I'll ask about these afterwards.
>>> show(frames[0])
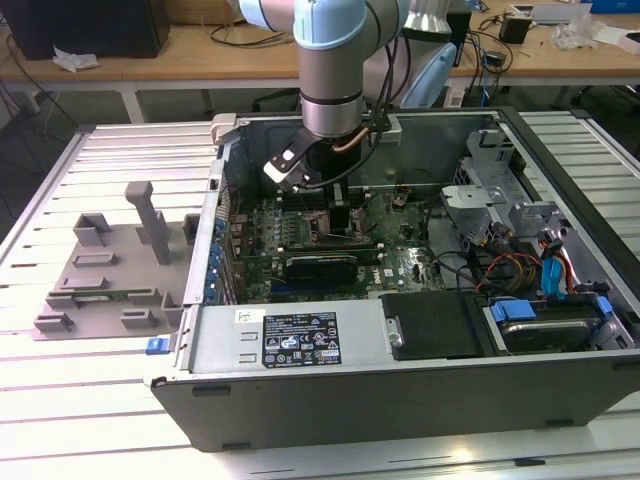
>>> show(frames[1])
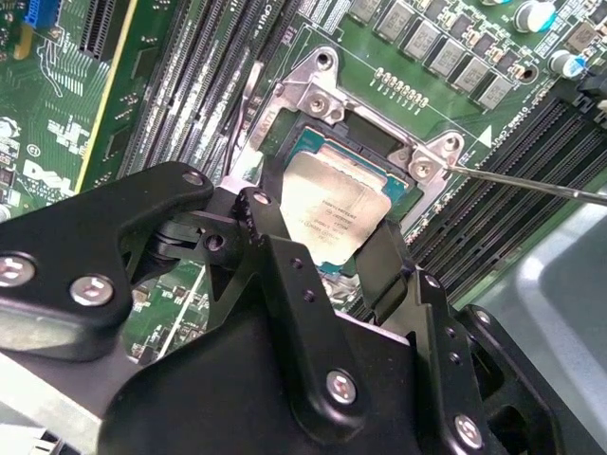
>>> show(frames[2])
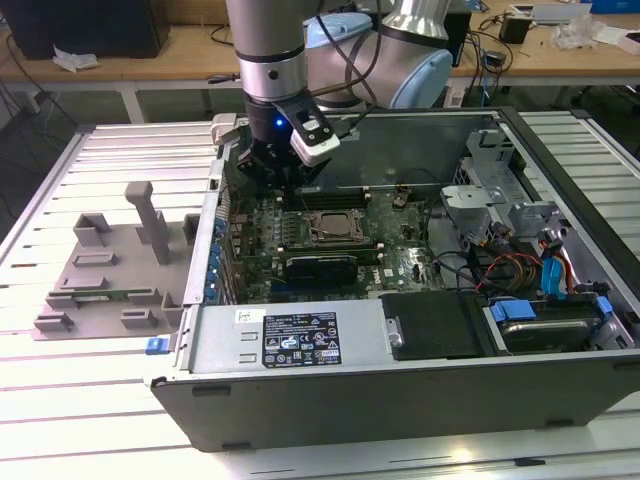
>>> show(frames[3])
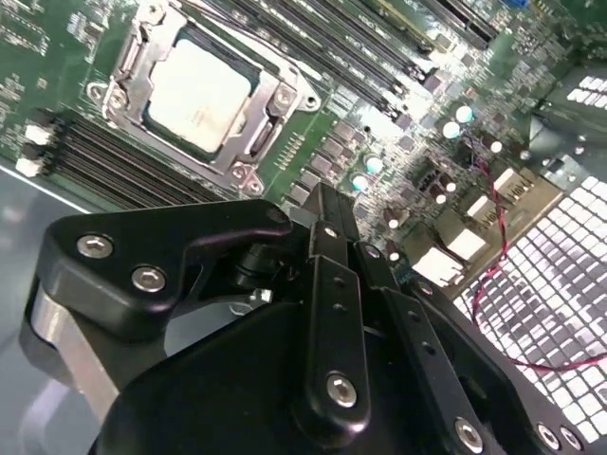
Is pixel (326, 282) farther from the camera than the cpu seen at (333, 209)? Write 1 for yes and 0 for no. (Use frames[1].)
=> 1
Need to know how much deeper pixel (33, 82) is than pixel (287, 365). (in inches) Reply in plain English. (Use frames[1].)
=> The gap is 2.8 inches.
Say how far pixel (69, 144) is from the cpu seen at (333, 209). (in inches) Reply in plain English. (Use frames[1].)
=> Looks like 4.3 inches.
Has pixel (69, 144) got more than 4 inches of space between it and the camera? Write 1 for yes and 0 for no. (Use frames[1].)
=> 1
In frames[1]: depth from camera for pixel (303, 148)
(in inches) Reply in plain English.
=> I'd estimate 5.4 inches.
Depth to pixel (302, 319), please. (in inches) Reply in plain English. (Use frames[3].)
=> Somewhere near 3.3 inches.
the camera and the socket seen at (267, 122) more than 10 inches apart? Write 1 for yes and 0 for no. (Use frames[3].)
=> 0
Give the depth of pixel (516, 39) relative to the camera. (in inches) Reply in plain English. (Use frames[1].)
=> Close to 4.8 inches.
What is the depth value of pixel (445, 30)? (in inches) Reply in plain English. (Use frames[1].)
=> Roughly 4.8 inches.
